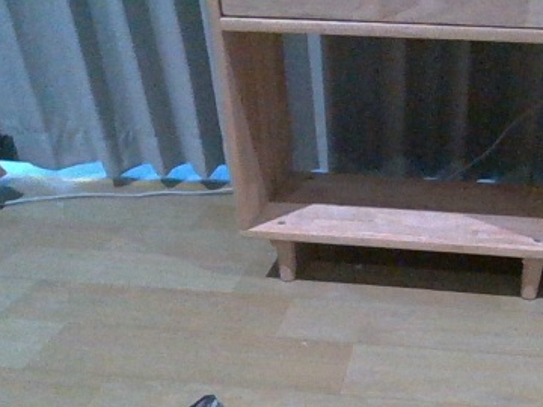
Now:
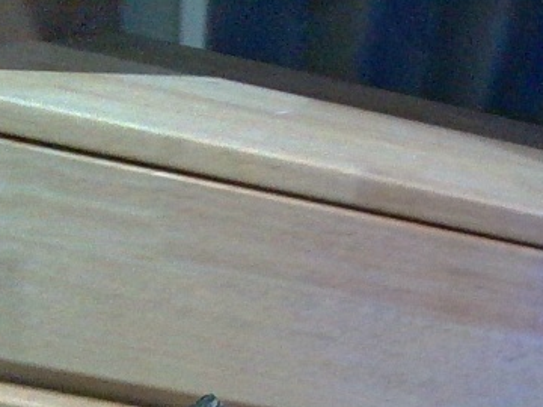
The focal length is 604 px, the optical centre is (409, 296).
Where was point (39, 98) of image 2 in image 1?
out of view
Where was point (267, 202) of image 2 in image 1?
out of view
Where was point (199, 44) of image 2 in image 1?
out of view
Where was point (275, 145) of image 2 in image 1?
out of view
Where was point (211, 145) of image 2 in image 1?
out of view
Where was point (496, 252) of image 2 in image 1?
out of view
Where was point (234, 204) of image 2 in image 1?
out of view
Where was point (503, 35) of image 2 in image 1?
out of view
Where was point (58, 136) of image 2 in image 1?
out of view
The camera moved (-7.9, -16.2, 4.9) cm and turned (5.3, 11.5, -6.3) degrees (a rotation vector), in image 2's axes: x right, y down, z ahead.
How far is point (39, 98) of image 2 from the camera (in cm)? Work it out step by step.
Same point in image 1: out of view, so can't triangulate
Estimated depth ~ 29.8 cm
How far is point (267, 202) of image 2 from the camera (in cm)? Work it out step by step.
Same point in image 1: out of view, so can't triangulate
Estimated depth ~ 30.2 cm
